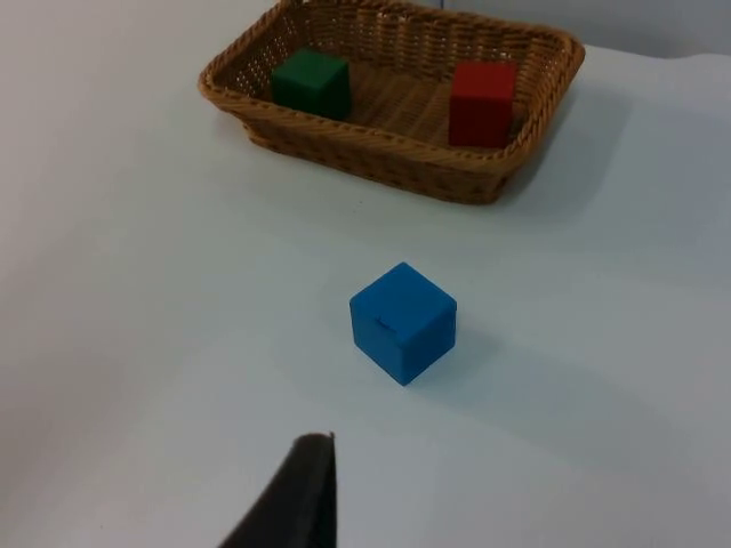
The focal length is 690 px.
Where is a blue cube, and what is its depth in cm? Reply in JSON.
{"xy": [402, 314], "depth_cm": 43.4}
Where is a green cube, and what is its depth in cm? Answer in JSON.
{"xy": [311, 85], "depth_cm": 58.1}
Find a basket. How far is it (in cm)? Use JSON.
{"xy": [402, 48], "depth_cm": 66.4}
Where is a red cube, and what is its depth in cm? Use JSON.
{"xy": [483, 86], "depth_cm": 56.1}
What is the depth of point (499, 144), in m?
0.583
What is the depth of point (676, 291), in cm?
49.3
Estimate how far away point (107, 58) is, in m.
0.747
